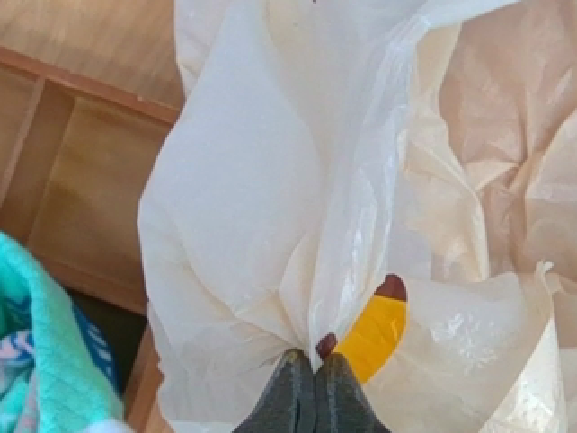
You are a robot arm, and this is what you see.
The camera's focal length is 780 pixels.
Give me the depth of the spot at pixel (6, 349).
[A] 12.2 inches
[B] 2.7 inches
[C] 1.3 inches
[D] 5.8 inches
A

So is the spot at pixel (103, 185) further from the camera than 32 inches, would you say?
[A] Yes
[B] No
B

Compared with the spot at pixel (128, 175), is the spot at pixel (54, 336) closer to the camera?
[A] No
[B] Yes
B

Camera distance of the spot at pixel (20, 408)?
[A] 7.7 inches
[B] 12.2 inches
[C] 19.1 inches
B

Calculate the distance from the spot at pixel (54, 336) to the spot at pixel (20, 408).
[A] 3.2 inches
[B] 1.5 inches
B

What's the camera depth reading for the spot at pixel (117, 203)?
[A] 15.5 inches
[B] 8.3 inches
A

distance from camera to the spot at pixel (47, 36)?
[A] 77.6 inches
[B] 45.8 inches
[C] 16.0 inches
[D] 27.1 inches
C

